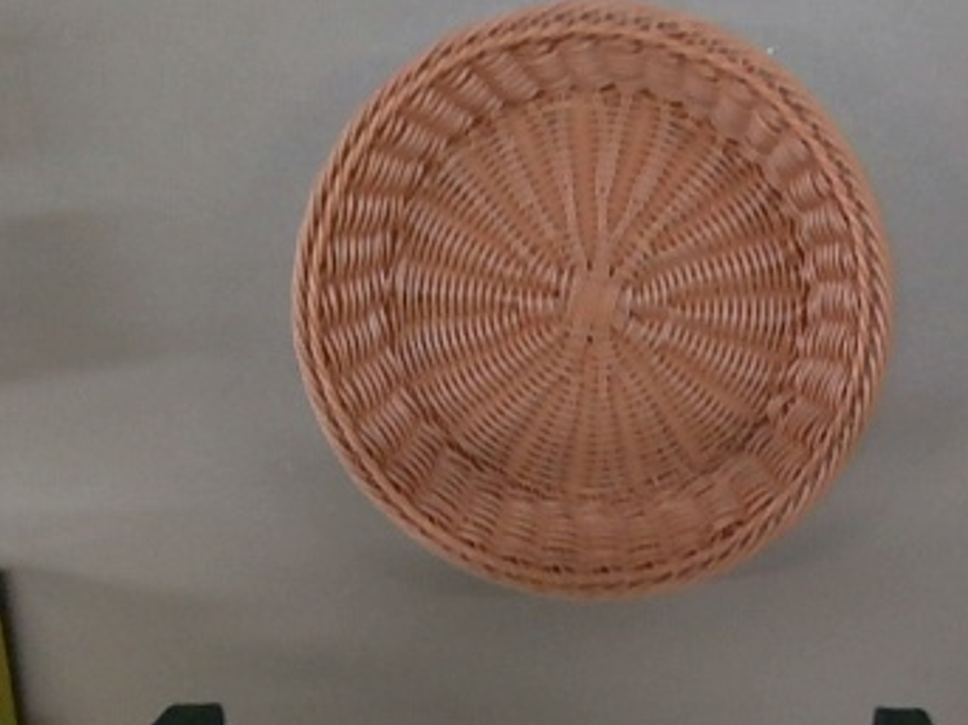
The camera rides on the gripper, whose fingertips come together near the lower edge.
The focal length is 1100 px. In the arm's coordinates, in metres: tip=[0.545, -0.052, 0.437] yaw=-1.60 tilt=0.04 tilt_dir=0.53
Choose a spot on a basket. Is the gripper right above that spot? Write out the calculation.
Basket: at (591, 294)
Where the gripper would land: (628, 364)
Gap right in the image ≈ -0.019 m
Gap up in the image ≈ 0.036 m
Image right, in the arm's axes = (cos(yaw), sin(yaw)) = (cos(-1.60), sin(-1.60)) = (-0.029, -1.000)
Image up, in the arm's axes = (-sin(yaw), cos(yaw)) = (1.000, -0.029)
Move = gap right × image right + gap up × image up = -0.019 × (-0.029, -1.000) + 0.036 × (1.000, -0.029) = (0.037, 0.018) m
Goal = tip + move = (0.545, -0.052) + (0.037, 0.018) = (0.582, -0.034) m
Distance to move = √(0.037² + 0.018²) = 0.041 m
Lined up (within 0.02 m)? 0.041 ≥ 0.02, so no
